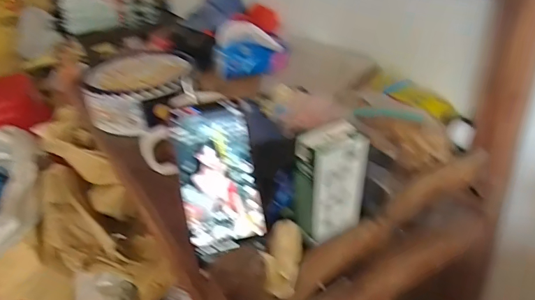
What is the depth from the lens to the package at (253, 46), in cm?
84.7
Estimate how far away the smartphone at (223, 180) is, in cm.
43.1
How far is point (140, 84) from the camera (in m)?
0.72
